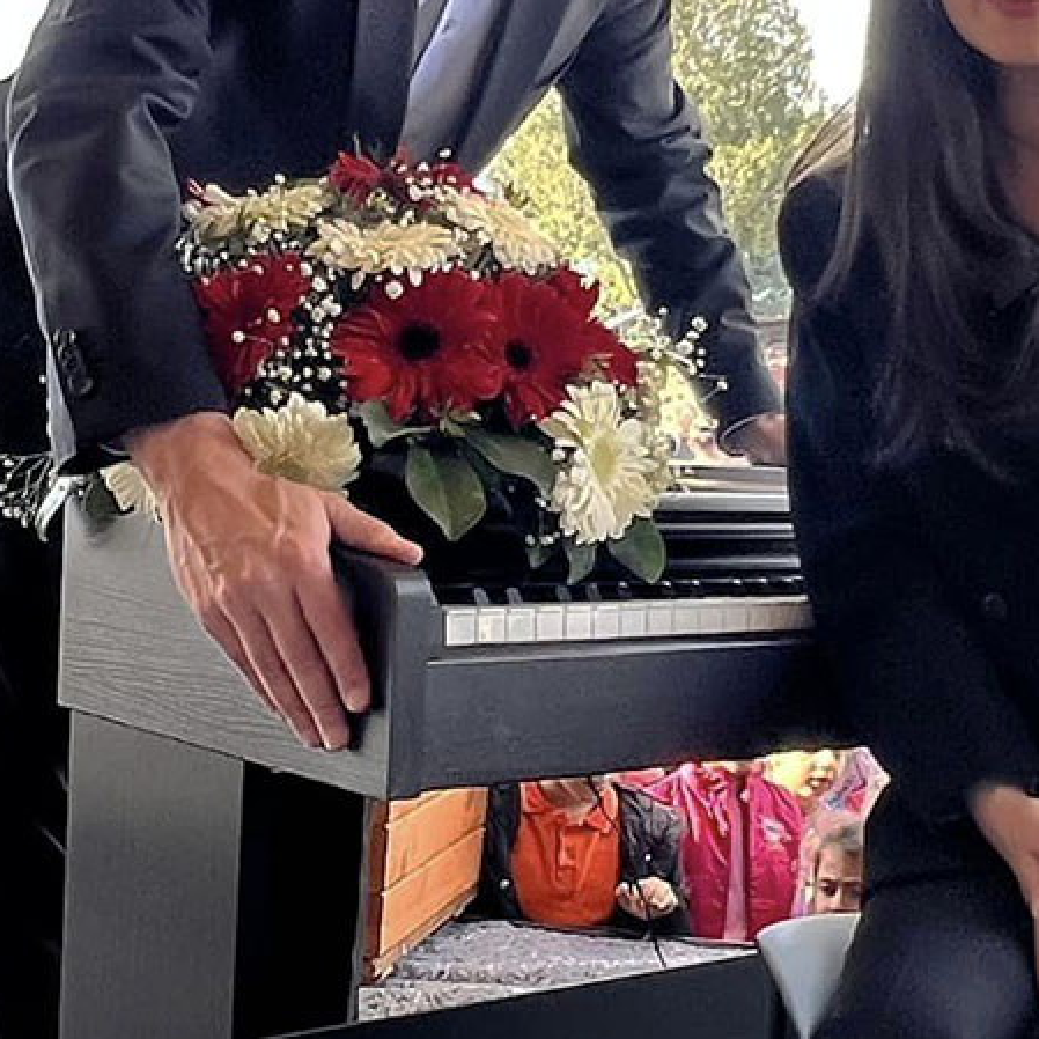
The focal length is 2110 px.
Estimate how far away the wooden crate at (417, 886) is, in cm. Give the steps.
Edges: (390, 801), (379, 980)
True span: about 27.0 cm
Span in pixels = sqrt((390 - 379)^2 + (980 - 801)^2) = 179 px
Depth = focal length * true span / span in pixels = 2110 * 27.0 / 179 = 318.3 cm
